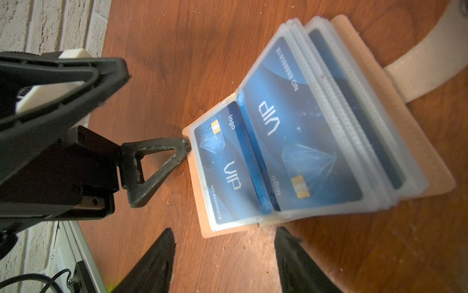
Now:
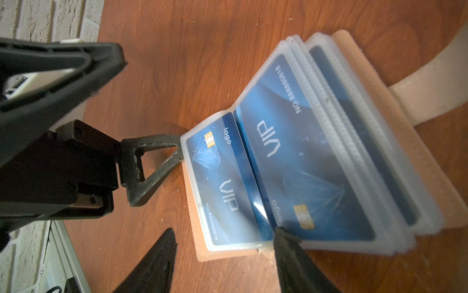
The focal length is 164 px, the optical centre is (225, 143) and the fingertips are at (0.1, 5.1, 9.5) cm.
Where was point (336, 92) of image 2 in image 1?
[332, 70]
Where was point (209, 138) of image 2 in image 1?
[215, 126]
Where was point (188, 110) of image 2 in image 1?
[194, 98]
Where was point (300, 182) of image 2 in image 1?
[297, 155]
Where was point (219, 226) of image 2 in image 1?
[223, 205]
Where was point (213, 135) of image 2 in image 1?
[219, 123]
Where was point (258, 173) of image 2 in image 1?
[259, 151]
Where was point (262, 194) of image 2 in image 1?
[263, 171]
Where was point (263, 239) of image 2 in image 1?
[263, 213]
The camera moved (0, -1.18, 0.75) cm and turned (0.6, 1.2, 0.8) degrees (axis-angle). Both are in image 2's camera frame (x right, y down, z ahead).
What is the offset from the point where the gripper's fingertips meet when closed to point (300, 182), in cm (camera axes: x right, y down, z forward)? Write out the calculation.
In image 1: (297, 155)
Lens distortion: small
Without the rotation = (297, 155) rotated by (-0.6, -1.2, -0.8) degrees = (293, 156)
Parallax in y = 156 - 182 = -26 px
Pixels from centre = 156 - 143 = 13 px
Depth = (focal length * move down - pixels from centre * move ahead) / parallax = (164 * (-1.18) - 13 * 0.75) / (-26) = (-193.52 - 9.75) / (-26) = -203.27 / (-26) = 7.8 cm
Right of the camera: about 3.6 cm
Down from the camera: about 1.7 cm
From the fingertips = (right, down, depth) - fingertips = (3.6, 1.7, 7.8) - (0.1, 5.1, 9.5) = (3.5, -3.4, -1.7) cm
Would closing now pinch that exact spot? no
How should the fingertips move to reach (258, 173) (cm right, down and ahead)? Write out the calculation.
In image 1: (259, 151)
Lens distortion: small
Without the rotation = (259, 151) rotated by (-0.6, -1.2, -0.8) degrees = (256, 152)
Parallax in y = 152 - 173 = -21 px
Pixels from centre = 152 - 143 = 9 px
Depth = (focal length * move down - pixels from centre * move ahead) / parallax = (164 * (-1.18) - 9 * 0.75) / (-21) = (-193.52 - 6.75) / (-21) = -200.27 / (-21) = 9.5 cm
Right of the camera: about 1.9 cm
Down from the camera: about 1.6 cm
From the fingertips = (right, down, depth) - fingertips = (1.9, 1.6, 9.5) - (0.1, 5.1, 9.5) = (1.8, -3.5, 0.0) cm
Would closing now pinch that exact spot? no
